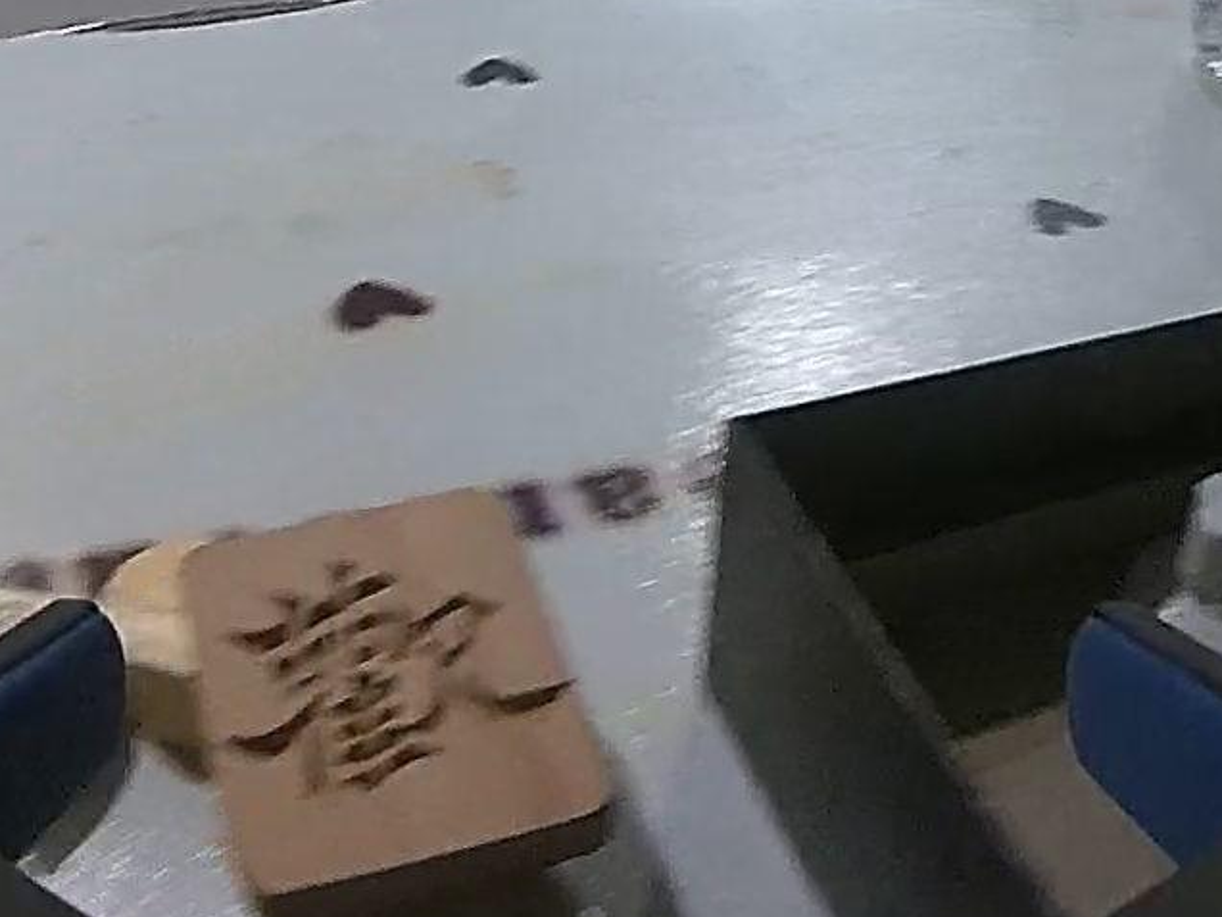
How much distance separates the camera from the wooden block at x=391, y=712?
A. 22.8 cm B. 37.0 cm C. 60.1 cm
A
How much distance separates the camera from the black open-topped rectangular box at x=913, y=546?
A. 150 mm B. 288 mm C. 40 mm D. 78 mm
B
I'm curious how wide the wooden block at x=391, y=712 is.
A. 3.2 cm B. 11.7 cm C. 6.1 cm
C
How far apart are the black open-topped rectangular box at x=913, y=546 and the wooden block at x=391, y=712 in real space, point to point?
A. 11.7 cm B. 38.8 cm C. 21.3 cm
A
